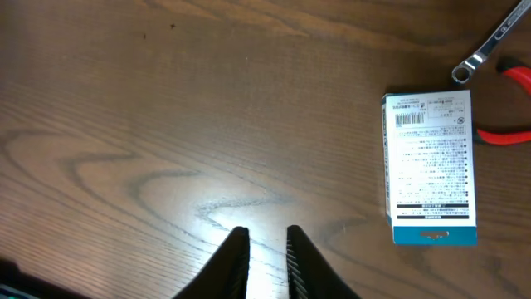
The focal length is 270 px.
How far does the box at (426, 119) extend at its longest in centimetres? 14.6 cm
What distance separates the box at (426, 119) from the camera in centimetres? 25.8 cm
